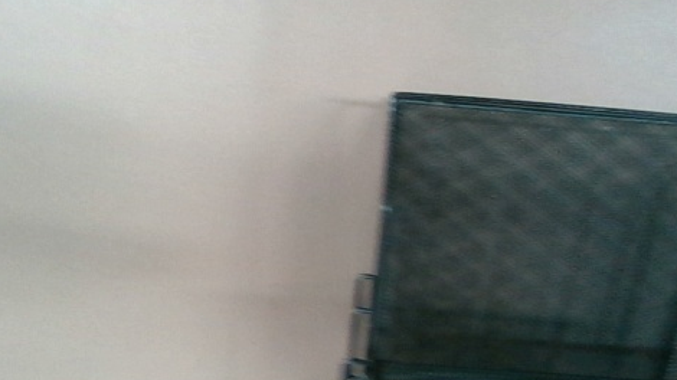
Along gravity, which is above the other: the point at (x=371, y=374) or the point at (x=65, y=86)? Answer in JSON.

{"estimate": "point at (x=371, y=374)"}

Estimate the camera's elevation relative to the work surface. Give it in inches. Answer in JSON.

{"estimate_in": 15.9}

